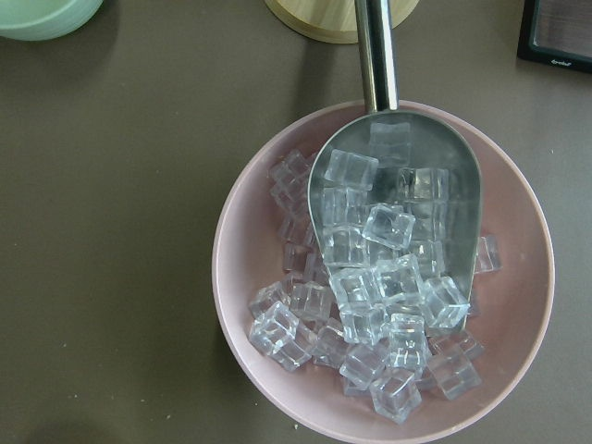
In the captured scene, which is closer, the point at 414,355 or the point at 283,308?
the point at 414,355

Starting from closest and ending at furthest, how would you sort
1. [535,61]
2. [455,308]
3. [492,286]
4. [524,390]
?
[455,308], [492,286], [524,390], [535,61]

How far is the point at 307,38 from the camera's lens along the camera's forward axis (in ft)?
1.19

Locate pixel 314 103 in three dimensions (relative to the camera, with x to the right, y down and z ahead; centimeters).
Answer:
(1.4, -9.8, 35.8)

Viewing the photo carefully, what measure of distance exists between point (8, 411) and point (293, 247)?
0.25 m

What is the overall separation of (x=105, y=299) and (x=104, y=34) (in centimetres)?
22.0

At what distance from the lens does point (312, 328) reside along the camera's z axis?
11.33 inches

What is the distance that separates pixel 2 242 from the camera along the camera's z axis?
1.116 ft

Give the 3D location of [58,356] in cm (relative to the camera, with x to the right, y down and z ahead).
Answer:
(-18.6, 10.6, 33.3)

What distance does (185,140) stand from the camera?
352 millimetres

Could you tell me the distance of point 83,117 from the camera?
35.1 centimetres

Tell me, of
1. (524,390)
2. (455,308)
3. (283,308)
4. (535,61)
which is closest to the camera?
(455,308)

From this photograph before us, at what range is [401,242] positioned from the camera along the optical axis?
25.5cm

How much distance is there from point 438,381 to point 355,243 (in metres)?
0.10

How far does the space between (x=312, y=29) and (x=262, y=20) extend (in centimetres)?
4.4

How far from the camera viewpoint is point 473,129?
25.8 cm

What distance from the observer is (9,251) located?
340mm

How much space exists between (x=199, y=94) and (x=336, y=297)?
0.680 feet

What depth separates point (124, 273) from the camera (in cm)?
34.1

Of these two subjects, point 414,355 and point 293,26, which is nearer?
point 414,355

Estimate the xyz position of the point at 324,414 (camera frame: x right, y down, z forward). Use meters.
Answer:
(0.016, 0.117, 0.258)

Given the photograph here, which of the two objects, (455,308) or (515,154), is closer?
(455,308)

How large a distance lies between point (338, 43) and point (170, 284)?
0.24 meters
